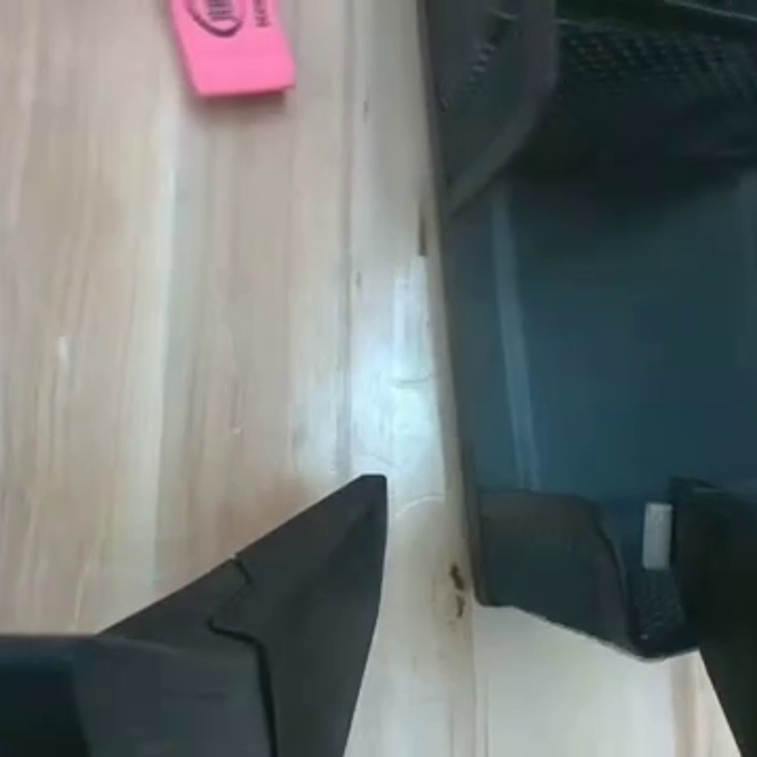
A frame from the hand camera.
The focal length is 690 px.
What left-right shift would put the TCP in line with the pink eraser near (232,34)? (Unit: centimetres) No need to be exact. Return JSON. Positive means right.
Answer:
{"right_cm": -6}
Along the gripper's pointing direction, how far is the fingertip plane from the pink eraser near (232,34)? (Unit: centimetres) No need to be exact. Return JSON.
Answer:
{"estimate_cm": 5}
